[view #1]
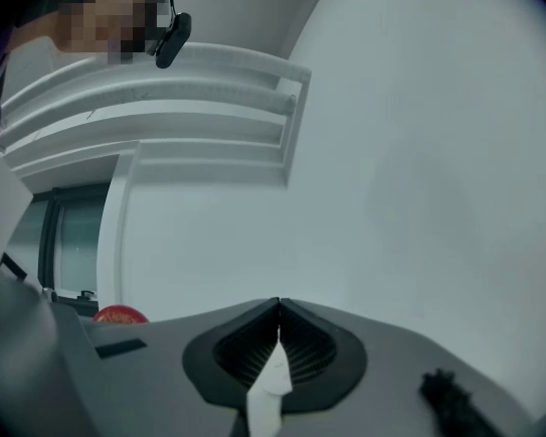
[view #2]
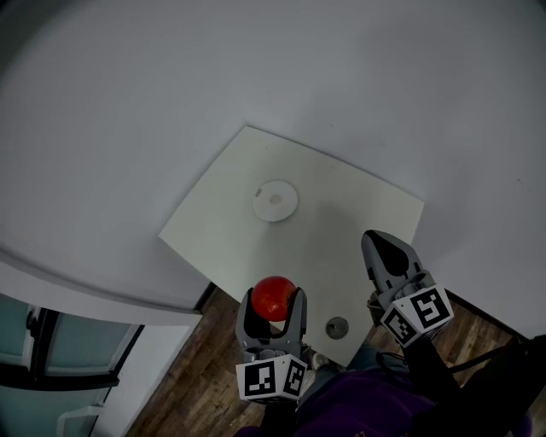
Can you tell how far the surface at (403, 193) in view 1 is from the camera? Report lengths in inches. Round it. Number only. 12
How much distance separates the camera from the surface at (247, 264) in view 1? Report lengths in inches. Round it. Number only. 29
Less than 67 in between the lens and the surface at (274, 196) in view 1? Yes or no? Yes.
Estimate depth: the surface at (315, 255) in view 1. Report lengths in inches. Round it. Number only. 27
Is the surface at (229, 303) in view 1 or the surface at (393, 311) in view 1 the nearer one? surface at (393, 311) in view 1
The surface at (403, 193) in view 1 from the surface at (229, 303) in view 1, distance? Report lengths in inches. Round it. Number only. 31
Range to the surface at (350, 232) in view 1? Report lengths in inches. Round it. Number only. 19
